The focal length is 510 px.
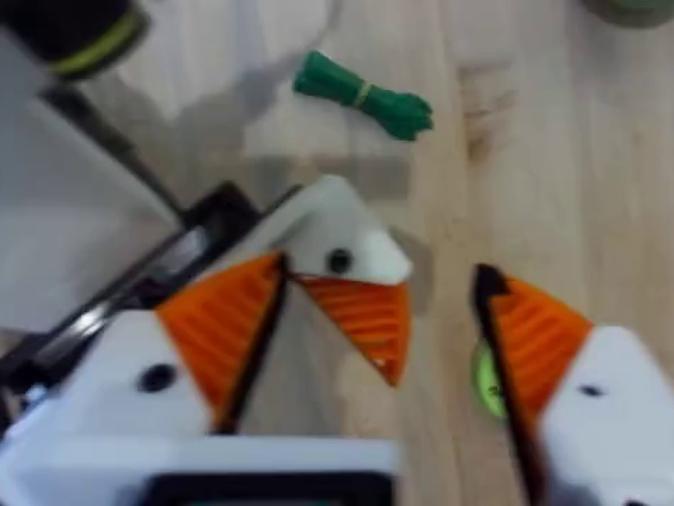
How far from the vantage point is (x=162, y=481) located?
0.112 metres

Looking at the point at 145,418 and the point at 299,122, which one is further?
the point at 299,122

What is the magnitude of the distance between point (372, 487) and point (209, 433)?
0.042 metres

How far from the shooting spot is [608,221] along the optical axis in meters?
0.411

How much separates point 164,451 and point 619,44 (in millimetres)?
431

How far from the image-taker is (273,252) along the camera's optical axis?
7.58 inches

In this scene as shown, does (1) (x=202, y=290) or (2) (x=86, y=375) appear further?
(1) (x=202, y=290)

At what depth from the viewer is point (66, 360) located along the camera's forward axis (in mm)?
185

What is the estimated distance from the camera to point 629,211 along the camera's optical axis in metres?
0.412

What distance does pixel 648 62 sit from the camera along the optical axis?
39.4 cm

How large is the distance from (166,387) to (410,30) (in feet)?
1.047

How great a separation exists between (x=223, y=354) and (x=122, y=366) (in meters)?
0.029

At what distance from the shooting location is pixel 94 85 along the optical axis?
0.354m

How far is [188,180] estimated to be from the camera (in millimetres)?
369

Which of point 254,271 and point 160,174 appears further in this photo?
point 160,174

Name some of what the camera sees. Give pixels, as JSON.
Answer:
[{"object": "green twist tie", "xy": [362, 96]}]

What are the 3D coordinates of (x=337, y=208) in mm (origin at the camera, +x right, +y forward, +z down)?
(0, 206, -18)

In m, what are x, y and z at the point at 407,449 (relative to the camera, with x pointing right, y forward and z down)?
(0.059, 0.421, 0.161)
